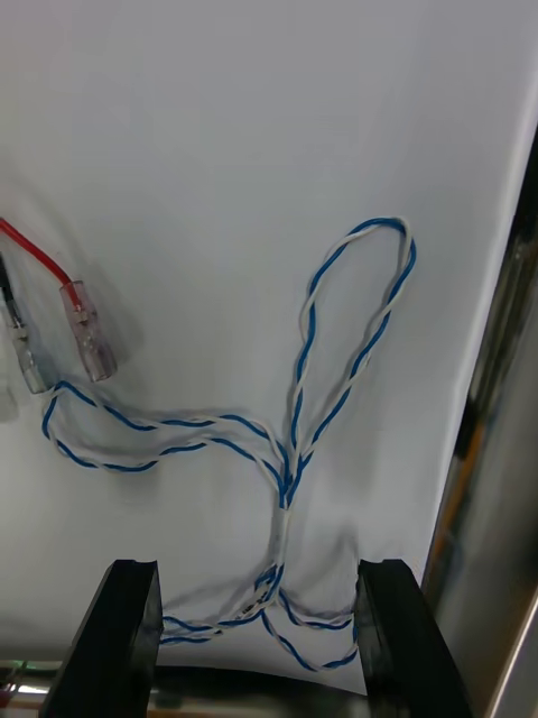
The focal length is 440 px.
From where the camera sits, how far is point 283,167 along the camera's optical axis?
0.299 ft

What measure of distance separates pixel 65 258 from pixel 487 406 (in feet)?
0.340

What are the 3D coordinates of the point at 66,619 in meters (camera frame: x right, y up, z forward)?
(-0.059, -0.081, 0.135)

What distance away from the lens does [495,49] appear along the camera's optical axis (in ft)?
0.276

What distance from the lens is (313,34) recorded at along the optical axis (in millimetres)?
83

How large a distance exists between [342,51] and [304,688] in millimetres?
175

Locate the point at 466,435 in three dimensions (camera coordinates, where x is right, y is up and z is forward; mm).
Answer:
(52, -19, 111)

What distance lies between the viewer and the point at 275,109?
0.287 feet

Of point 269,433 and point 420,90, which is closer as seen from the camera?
point 420,90

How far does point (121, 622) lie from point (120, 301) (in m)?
0.066

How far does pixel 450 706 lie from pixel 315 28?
118 millimetres

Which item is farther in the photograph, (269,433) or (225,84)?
(269,433)

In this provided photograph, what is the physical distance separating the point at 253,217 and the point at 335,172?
0.019 m

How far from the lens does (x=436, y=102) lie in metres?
0.087

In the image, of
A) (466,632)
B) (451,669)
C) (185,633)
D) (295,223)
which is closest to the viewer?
(451,669)

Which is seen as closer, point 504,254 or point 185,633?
point 504,254

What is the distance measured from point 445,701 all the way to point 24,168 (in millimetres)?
123

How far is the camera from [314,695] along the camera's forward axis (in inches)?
5.52

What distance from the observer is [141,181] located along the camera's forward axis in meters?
0.092

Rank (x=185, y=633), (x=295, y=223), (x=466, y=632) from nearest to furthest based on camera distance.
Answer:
(x=295, y=223)
(x=466, y=632)
(x=185, y=633)

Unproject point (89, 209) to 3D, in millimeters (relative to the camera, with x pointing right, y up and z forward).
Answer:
(-36, 32, 94)

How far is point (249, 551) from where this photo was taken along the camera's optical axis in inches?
4.96

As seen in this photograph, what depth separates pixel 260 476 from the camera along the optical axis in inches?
4.61
